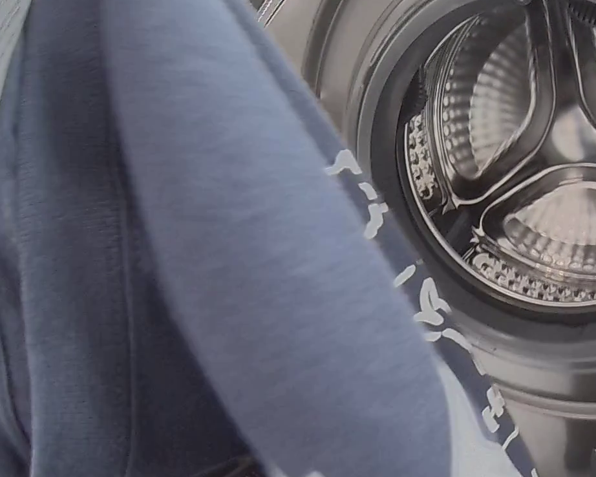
**Question:** Which is further off, the spot at pixel (548, 165) or the spot at pixel (401, 33)?
**Answer:** spot at pixel (548, 165)

**Question:** At what distance from the camera does the spot at pixel (508, 18) appear (millimetres)?
**Answer:** 381

**Question:** Distance from camera: which is greater, the spot at pixel (543, 148) or the spot at pixel (557, 393)?
**Answer:** spot at pixel (543, 148)

**Question:** Tell me the distance between the camera and the spot at pixel (364, 159). Use millimetres.
**Answer:** 316

**Question:** What's the distance to the spot at pixel (512, 207) from the camera position (millimetres)?
**Answer:** 486

**Question:** Report the point-to-point distance between the spot at pixel (512, 207) and the spot at pixel (508, 18). Use millimetres.
**Answer:** 305

**Question:** Any idea how far the spot at pixel (557, 393) is from the spot at pixel (364, 159) (millimetres)?
**Answer:** 299

